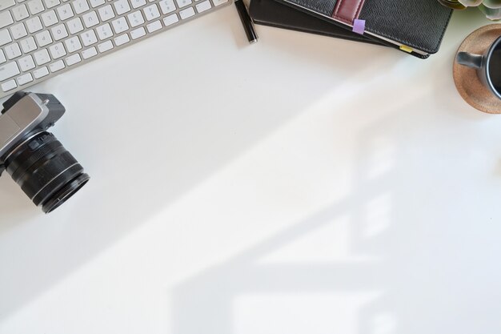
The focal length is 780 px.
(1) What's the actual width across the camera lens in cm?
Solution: About 5.9 cm
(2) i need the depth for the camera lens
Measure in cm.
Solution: About 76.9 cm
